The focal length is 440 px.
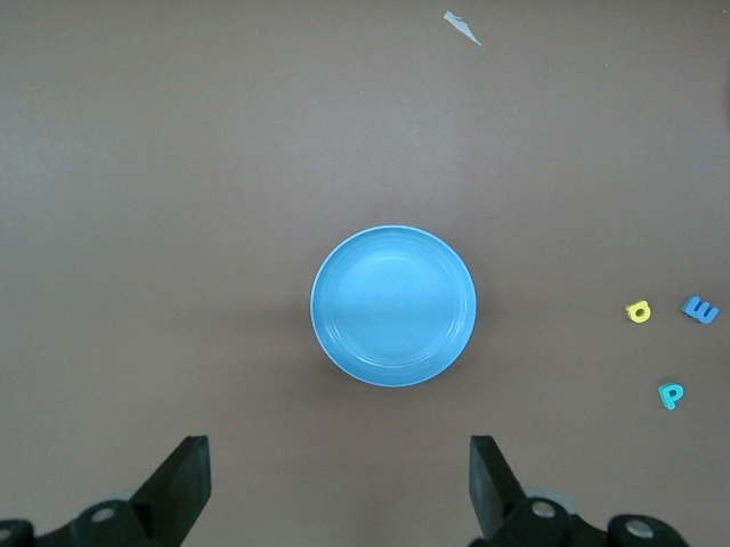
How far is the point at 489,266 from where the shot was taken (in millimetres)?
544

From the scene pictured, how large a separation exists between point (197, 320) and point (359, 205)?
252 millimetres

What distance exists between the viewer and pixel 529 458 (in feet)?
1.894

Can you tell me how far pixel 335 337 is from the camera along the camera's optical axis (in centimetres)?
54.6

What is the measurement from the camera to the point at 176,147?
531 millimetres

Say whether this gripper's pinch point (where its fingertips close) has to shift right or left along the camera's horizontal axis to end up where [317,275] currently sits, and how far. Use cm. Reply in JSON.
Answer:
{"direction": "left", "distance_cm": 4.9}

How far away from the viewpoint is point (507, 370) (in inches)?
22.11

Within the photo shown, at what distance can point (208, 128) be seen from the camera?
52.7cm

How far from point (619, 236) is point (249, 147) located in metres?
0.462

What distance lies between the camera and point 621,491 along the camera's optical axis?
0.581 metres

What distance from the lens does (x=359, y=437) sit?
57.8 cm

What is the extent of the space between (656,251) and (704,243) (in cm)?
5.8

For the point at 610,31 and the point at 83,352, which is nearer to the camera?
the point at 610,31

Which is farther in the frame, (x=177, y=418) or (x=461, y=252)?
(x=177, y=418)

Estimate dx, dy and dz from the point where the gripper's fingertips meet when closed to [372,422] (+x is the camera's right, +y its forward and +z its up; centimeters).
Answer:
(1.5, 41.0, -12.5)

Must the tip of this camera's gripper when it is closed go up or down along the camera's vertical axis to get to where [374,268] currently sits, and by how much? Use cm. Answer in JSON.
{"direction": "up", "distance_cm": 7.5}

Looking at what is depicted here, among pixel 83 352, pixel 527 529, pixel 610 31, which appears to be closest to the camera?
pixel 527 529

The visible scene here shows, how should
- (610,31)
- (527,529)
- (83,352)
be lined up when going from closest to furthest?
(527,529) → (610,31) → (83,352)

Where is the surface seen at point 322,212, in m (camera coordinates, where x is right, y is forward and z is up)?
(-0.056, 0.539, 0.080)

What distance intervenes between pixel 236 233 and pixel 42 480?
1.429 feet

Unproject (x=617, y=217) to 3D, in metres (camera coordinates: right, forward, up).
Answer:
(0.302, 0.533, 0.075)

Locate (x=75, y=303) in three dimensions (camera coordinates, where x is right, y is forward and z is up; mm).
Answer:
(-375, 561, -32)

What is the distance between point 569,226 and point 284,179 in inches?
13.80

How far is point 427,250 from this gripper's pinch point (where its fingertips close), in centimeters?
38.6

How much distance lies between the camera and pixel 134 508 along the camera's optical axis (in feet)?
0.361

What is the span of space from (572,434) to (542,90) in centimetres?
43.2
